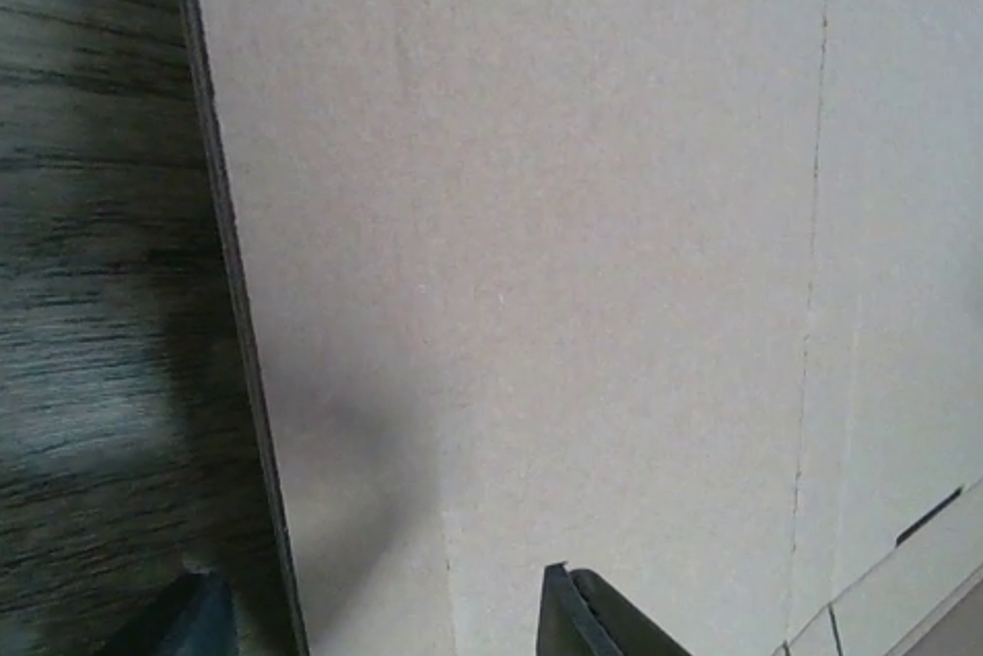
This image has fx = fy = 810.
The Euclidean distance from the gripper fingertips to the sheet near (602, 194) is 7.6 centimetres.
